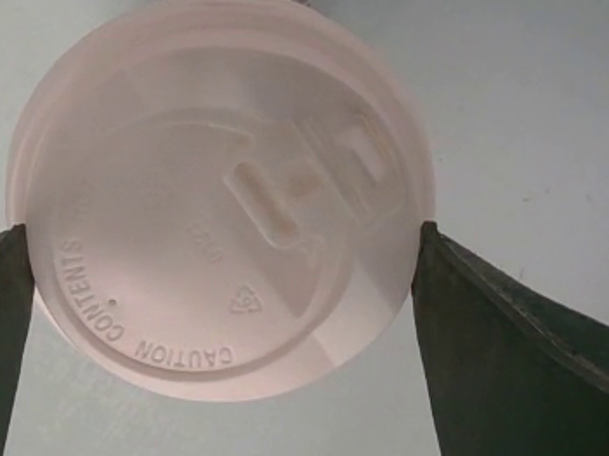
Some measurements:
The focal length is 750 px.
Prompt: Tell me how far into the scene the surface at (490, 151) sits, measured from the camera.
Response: Approximately 29.8 cm.

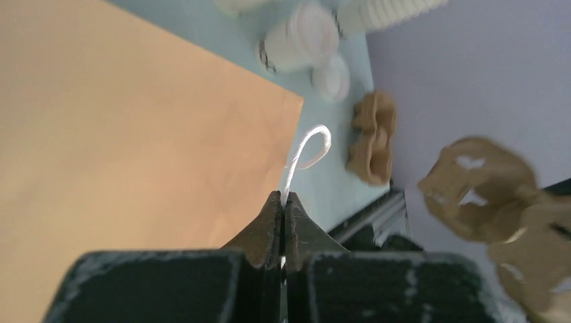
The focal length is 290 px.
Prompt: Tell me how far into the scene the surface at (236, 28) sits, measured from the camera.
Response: Approximately 46.0 cm.

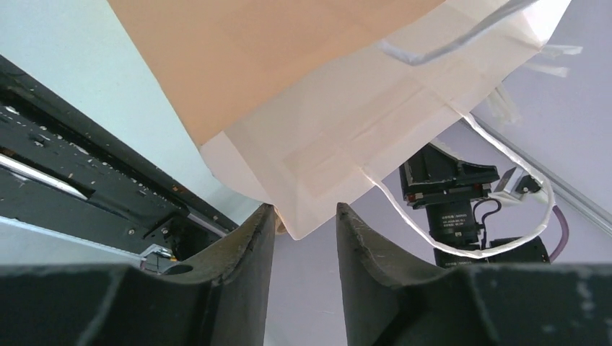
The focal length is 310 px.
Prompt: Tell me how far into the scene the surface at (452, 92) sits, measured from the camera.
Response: Approximately 21.7 cm.

